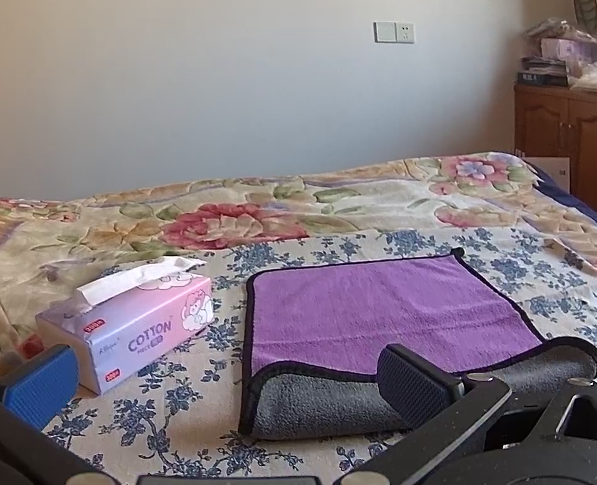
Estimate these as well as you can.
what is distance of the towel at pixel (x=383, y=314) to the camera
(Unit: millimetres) 477
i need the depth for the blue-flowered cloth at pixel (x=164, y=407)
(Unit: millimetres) 344
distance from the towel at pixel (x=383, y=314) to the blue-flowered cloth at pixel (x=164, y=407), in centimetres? 24.2
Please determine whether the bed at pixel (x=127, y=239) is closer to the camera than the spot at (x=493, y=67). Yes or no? Yes
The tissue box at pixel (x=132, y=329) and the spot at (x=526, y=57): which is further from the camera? spot at (x=526, y=57)
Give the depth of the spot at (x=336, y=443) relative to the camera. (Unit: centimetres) 30.7
